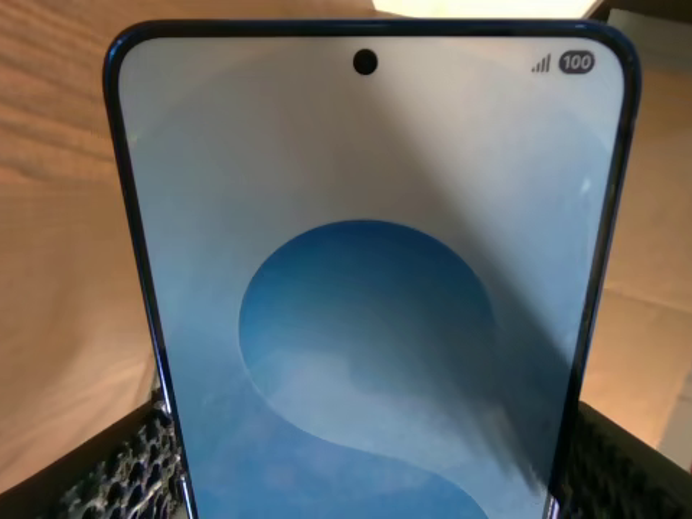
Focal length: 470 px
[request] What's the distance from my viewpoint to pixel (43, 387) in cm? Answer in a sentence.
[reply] The camera's distance to pixel (43, 387) comes out to 31.9 cm.
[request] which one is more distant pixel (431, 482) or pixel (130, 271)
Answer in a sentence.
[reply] Comparing pixel (130, 271) and pixel (431, 482), the more distant object is pixel (130, 271).
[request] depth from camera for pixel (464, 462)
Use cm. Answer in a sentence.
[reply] Pixel (464, 462) appears at a camera distance of 8.9 cm.
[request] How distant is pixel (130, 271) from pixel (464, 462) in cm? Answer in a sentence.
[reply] A string stretched from pixel (464, 462) to pixel (130, 271) would measure 34.9 cm.
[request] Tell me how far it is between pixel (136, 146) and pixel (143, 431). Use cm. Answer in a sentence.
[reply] The straight-line distance between pixel (136, 146) and pixel (143, 431) is 4.7 cm.
